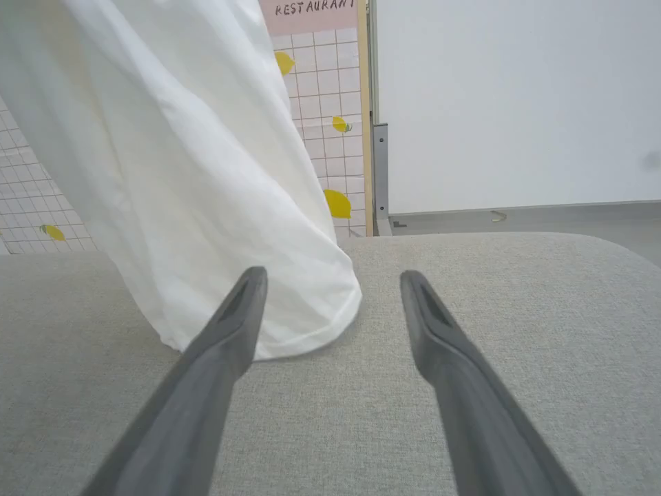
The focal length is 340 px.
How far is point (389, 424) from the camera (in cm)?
21.7
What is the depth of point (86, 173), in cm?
19.7
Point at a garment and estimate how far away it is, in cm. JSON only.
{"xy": [140, 85], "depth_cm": 16.4}
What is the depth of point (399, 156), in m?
1.052
